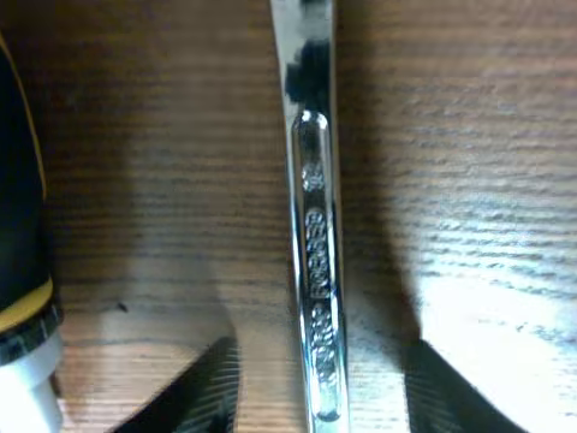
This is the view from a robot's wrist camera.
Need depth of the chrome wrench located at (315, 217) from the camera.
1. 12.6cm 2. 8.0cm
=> 2. 8.0cm
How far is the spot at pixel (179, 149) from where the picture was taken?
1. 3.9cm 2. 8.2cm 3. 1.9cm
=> 2. 8.2cm
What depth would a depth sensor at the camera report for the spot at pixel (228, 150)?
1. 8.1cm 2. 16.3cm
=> 1. 8.1cm
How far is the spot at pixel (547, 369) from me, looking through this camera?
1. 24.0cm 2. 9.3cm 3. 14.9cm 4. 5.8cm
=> 2. 9.3cm
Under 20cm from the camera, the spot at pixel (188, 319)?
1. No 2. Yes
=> 2. Yes
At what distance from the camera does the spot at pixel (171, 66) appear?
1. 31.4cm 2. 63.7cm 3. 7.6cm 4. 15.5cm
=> 3. 7.6cm
